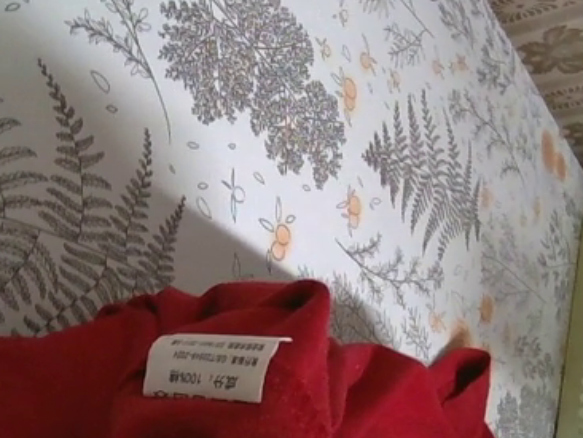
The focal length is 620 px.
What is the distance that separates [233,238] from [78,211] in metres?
0.07

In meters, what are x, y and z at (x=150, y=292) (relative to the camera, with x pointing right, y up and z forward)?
(-0.049, -0.025, 0.211)

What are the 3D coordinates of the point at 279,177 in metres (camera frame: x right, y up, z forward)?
(-0.006, 0.018, 0.274)

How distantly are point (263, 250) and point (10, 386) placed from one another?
135mm

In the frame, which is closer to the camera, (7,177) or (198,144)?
(7,177)

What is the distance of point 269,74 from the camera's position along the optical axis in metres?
0.28

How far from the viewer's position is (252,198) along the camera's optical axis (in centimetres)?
25.9

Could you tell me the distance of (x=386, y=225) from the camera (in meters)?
0.35

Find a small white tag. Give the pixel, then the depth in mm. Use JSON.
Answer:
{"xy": [214, 367], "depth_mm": 110}

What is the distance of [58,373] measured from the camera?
0.489 feet

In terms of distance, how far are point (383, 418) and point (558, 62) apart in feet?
1.37

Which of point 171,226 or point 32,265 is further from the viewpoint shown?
point 171,226

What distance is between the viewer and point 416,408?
32.1 cm

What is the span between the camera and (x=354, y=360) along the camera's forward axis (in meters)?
0.29

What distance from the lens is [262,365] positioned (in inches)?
4.29

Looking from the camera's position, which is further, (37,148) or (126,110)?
(126,110)

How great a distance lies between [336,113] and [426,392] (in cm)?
15.2

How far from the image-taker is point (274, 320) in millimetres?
129
